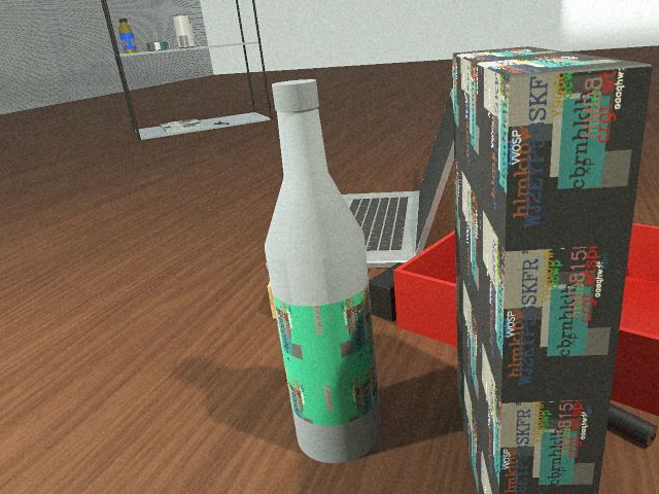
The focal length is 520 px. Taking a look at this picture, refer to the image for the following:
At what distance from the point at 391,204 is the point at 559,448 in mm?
756

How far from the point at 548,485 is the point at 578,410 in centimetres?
5.2

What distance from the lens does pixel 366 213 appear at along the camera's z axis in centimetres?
96.5

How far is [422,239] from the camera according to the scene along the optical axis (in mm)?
735

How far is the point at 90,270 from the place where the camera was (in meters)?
0.89

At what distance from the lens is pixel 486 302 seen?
282mm

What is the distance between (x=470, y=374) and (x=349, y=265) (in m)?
0.12

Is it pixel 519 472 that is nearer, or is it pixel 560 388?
pixel 560 388

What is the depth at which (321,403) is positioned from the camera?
1.341 ft

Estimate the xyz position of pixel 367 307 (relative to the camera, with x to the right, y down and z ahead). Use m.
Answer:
(0.029, 0.047, 0.400)

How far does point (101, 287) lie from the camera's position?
81.6 centimetres

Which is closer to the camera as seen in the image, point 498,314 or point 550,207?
point 550,207

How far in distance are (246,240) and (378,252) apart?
0.874 feet

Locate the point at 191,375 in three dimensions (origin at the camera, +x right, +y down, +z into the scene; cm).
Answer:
(-15.0, 13.9, 57.4)

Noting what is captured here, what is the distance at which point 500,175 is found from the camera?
0.22 metres

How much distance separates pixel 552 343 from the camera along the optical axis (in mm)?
239
